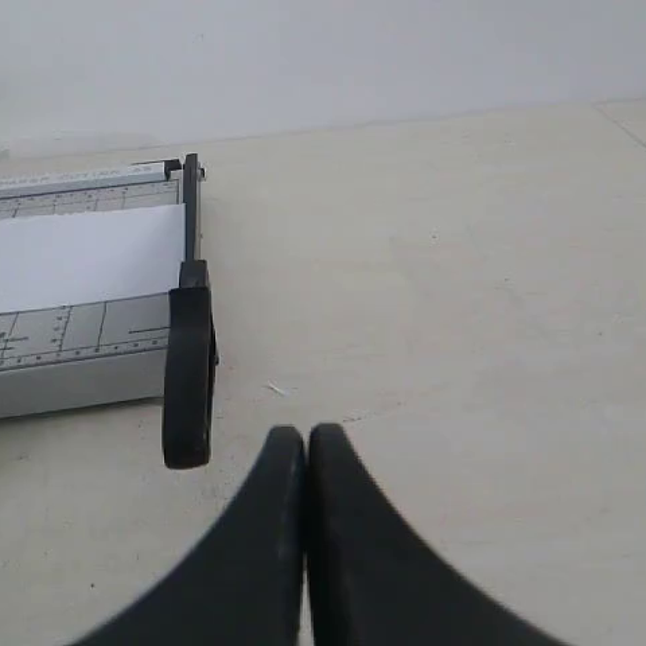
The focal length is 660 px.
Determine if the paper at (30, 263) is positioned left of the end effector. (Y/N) Y
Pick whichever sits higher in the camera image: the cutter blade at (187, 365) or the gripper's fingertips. the cutter blade at (187, 365)
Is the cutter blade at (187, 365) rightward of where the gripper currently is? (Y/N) N
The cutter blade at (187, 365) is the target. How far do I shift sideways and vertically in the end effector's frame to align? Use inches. 2.1 inches to the left, 2.5 inches down
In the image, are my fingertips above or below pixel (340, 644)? above
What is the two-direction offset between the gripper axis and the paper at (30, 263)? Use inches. 6.9 inches to the left, 2.4 inches down
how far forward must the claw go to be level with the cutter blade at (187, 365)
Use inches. about 6.7 inches
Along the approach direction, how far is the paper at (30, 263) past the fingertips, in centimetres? about 31.3 centimetres
